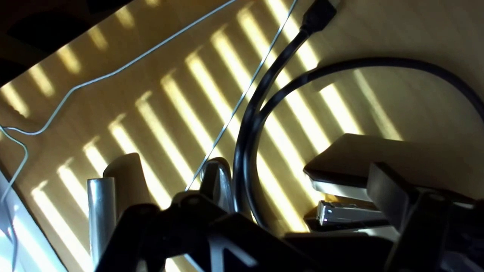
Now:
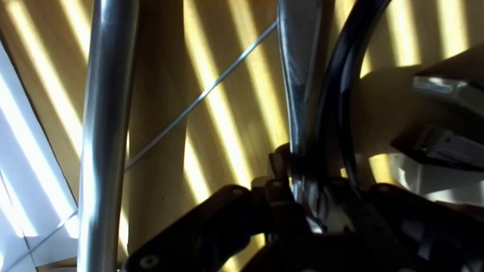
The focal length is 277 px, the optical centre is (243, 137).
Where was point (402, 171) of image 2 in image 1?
hidden
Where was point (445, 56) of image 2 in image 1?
[317, 152]
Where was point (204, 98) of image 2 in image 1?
hidden
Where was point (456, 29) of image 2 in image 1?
[317, 135]
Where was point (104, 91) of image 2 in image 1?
[102, 240]
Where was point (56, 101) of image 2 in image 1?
[73, 249]
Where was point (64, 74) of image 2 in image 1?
[75, 230]
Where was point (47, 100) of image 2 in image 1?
[67, 250]
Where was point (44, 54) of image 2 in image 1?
[60, 222]
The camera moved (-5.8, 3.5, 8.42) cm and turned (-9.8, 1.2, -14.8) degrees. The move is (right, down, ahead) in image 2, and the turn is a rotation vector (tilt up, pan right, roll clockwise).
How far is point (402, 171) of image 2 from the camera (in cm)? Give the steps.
Same point in image 1: hidden, so can't triangulate
Estimated depth ~ 16.1 cm
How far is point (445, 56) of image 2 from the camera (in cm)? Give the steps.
Same point in image 1: (317, 152)
Lens distortion: small
Without the rotation = (317, 152) rotated by (9.8, -1.2, 14.8) degrees = (311, 123)
Parallax in x = 311 - 445 = -134 px
Pixels from centre = 311 - 243 = 68 px
Depth = (focal length * move right - pixels from centre * move ahead) / parallax = (277 * (-5.8) - 68 * 8.42) / (-134) = (-1606.6 - 572.56) / (-134) = -2179.16 / (-134) = 16.3 cm
